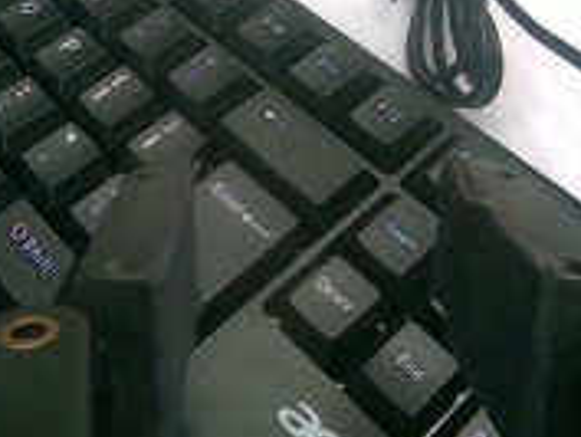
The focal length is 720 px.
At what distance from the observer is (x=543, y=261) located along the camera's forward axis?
0.243 feet

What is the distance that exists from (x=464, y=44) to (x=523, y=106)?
0.075ft

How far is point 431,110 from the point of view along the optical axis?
6.45 inches

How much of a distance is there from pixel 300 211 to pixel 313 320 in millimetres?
25

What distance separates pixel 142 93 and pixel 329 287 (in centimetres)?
6.4

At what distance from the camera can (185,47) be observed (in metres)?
0.171

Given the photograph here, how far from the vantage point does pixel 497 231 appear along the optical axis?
8.2cm

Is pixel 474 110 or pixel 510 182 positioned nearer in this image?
pixel 510 182

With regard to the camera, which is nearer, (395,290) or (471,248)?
(471,248)

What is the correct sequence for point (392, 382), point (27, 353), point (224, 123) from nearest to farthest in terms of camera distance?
point (27, 353)
point (392, 382)
point (224, 123)

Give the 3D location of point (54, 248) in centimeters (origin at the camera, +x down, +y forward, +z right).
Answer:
(0.6, 14.3, -4.8)

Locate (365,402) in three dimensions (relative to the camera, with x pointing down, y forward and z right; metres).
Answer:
(0.033, 0.132, 0.013)

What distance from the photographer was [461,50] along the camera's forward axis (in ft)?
0.621

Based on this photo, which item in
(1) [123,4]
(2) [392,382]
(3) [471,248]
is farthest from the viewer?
(1) [123,4]

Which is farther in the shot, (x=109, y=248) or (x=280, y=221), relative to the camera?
(x=280, y=221)

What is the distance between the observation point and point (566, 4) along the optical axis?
0.214 meters

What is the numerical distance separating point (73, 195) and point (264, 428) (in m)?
0.063

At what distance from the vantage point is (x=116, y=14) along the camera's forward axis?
176 mm

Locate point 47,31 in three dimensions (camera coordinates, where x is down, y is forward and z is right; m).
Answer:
(-0.047, 0.174, -0.061)

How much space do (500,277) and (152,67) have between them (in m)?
0.111

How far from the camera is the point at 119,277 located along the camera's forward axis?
7.2 cm

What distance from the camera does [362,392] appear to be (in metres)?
0.132

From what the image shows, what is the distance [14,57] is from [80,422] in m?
0.141
